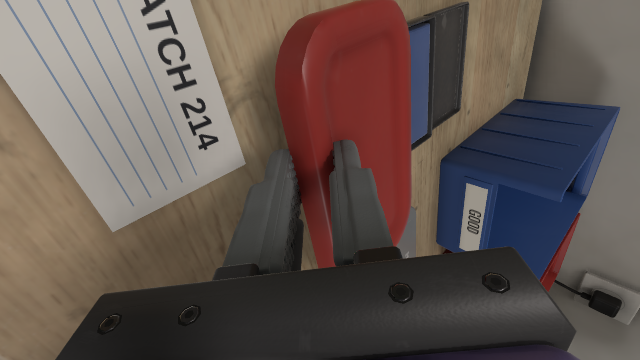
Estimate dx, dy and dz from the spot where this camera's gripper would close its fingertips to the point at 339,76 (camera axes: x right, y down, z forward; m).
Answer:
(0.011, -0.042, -0.015)

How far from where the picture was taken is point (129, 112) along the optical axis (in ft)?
0.45

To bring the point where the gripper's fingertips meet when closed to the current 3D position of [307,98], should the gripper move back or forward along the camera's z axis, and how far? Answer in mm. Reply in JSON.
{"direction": "back", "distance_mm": 33}

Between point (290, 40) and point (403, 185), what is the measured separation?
136mm

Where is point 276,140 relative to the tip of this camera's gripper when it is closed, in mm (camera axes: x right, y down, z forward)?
(-27, -20, 45)

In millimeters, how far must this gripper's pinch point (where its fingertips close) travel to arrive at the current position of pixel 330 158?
15

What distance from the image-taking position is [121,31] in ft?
0.41

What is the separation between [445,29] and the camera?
286mm

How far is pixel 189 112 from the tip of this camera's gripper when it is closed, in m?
0.07

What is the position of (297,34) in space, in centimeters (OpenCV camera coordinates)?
(-0.9, -5.8, 12.1)

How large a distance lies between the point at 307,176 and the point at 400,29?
0.314 feet

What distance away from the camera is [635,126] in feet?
1.44

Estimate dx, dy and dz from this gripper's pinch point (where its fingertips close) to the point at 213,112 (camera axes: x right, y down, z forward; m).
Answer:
(-0.055, -0.031, 0.009)

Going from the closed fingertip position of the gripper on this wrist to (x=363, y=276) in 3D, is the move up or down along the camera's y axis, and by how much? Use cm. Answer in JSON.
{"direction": "down", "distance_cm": 2.6}

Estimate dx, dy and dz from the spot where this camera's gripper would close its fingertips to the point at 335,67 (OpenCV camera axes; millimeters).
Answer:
(9, -44, -19)

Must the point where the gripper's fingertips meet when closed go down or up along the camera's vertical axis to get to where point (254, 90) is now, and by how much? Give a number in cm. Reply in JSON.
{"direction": "up", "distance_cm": 4.7}

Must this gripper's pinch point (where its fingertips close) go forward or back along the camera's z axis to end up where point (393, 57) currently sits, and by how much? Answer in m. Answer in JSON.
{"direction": "forward", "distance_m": 0.019}

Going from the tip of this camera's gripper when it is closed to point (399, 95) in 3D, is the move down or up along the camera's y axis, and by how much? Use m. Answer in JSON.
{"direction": "up", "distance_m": 0.046}

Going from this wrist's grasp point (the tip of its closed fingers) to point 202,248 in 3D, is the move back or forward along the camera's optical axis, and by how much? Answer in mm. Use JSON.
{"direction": "forward", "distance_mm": 33}

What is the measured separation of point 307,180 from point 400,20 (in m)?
0.10
